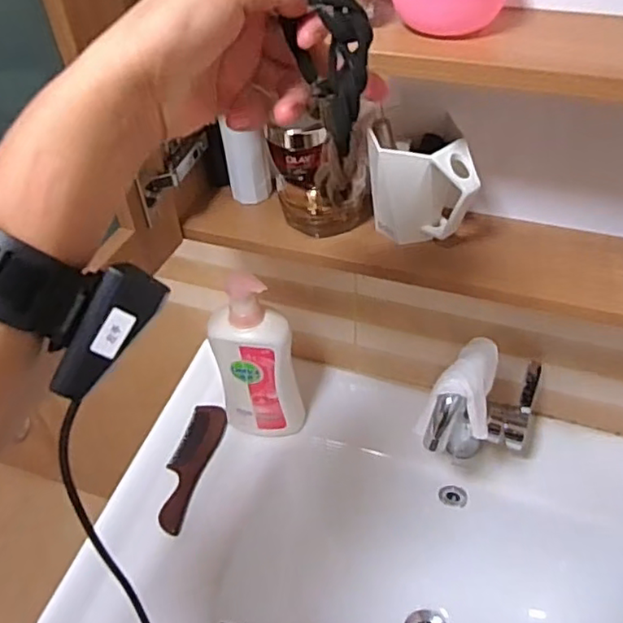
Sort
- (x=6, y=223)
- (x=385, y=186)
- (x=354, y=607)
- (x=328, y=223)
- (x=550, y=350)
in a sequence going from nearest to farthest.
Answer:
1. (x=6, y=223)
2. (x=385, y=186)
3. (x=328, y=223)
4. (x=550, y=350)
5. (x=354, y=607)

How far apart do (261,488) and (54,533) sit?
106.3 centimetres

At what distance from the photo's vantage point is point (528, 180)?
1.849 feet

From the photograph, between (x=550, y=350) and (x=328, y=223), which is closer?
(x=328, y=223)

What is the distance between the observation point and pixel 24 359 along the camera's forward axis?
0.295 meters

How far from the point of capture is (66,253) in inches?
11.05

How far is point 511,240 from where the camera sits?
0.588 m

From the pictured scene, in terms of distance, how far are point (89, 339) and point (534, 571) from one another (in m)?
0.715

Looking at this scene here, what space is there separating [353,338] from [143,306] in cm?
56.2

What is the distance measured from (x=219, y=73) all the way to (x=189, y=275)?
1.765 feet

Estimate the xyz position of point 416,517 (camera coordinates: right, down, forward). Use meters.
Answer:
(0.147, 0.291, 0.862)

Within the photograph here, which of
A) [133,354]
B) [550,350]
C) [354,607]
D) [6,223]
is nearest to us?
[6,223]

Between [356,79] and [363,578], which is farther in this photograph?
[363,578]

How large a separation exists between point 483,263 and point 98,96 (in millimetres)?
394

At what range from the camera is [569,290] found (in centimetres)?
53.7

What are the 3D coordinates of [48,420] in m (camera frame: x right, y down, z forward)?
(-0.606, 0.250, 1.407)

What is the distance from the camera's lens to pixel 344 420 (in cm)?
87.6

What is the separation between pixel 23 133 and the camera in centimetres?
26.0

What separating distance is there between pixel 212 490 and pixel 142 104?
2.012ft

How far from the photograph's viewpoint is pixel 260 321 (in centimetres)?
69.5

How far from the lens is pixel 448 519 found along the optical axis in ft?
2.792

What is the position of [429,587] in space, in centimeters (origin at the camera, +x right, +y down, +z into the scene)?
(16.2, 37.8, 83.7)
